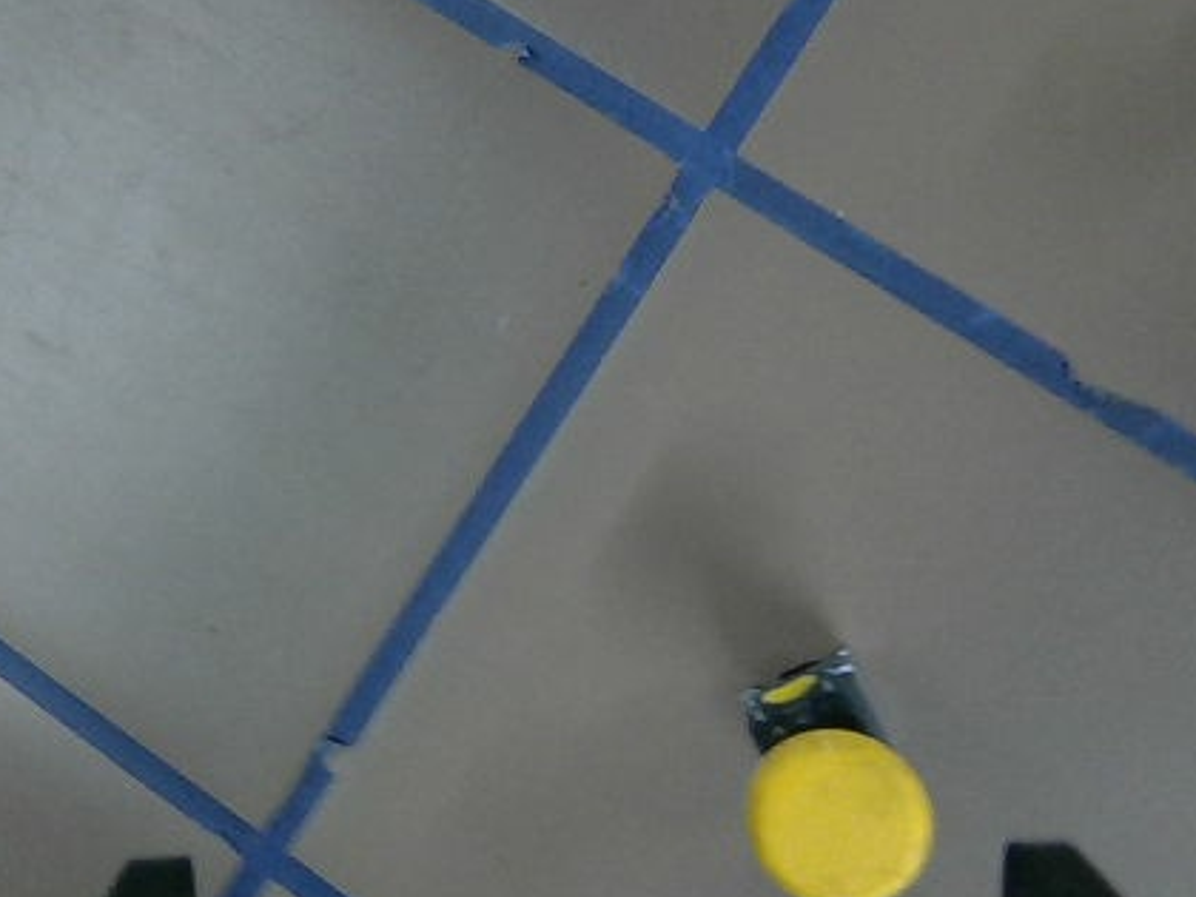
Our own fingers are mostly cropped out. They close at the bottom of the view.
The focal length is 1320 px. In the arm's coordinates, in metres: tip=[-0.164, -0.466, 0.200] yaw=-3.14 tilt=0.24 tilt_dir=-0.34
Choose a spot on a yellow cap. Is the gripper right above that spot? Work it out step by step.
Yellow cap: at (838, 810)
Where the gripper would land: (708, 606)
Offset right in the picture ≈ 0.032 m
Offset up in the picture ≈ -0.030 m
Picture right, in the arm's axes = (cos(yaw), sin(yaw)) = (cos(-3.14), sin(-3.14)) = (-1.000, -0.002)
Picture up, in the arm's axes = (-sin(yaw), cos(yaw)) = (0.002, -1.000)
Move = offset right × picture right + offset up × picture up = 0.032 × (-1.000, -0.002) + (-0.030) × (0.002, -1.000) = (-0.032, 0.030) m
Target = tip + move = (-0.164, -0.466) + (-0.032, 0.030) = (-0.196, -0.436) m
Distance to move = √((-0.032)² + 0.030²) = 0.044 m
Lined up (within 0.02 m)? 0.044 ≥ 0.02, so no
